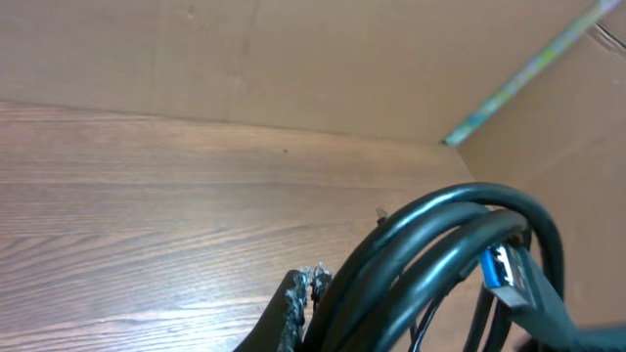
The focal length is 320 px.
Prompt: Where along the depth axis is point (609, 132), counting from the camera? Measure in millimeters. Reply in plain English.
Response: From the lens, point (609, 132) is about 693mm away.

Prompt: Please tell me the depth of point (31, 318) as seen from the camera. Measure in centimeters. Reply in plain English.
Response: In camera coordinates, point (31, 318) has a depth of 38.1cm.

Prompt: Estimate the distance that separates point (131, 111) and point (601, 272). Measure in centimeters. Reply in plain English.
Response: The vector from point (131, 111) to point (601, 272) has a length of 104.7cm.

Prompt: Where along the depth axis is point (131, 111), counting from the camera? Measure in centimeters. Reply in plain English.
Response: Point (131, 111) sits 61.3cm from the camera.

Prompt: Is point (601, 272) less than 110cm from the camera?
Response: Yes.

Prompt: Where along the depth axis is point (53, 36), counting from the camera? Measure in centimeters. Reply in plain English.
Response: From the lens, point (53, 36) is about 47.2cm away.

